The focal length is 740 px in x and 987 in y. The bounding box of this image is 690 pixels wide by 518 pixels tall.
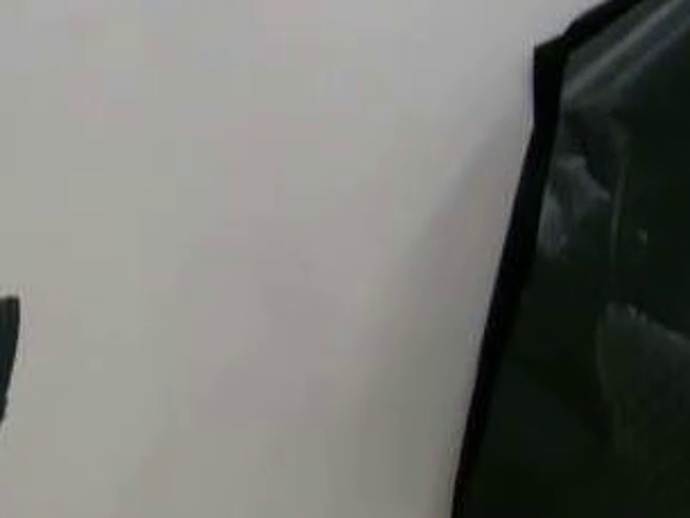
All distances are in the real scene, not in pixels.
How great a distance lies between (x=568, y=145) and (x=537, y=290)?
67mm

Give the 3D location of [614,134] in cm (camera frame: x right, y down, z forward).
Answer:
(14.4, -5.0, 42.4)

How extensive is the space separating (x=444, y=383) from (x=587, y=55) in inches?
6.84

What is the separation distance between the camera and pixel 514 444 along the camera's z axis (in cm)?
47.4

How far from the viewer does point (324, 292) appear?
47.3cm

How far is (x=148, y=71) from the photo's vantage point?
42.8 cm

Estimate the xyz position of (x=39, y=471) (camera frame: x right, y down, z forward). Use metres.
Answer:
(-0.213, 0.111, 0.483)

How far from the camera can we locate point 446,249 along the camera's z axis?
0.48 metres

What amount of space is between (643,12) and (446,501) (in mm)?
260

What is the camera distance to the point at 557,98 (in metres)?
0.45

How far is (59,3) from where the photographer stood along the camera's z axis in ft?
1.35

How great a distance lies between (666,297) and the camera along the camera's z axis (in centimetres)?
46.0

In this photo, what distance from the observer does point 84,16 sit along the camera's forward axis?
41.6cm

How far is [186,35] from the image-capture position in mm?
426

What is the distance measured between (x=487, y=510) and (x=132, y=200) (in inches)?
10.62

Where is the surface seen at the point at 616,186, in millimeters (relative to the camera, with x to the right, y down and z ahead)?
(149, -29, 433)

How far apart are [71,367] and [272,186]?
0.16 meters

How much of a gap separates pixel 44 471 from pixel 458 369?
289mm
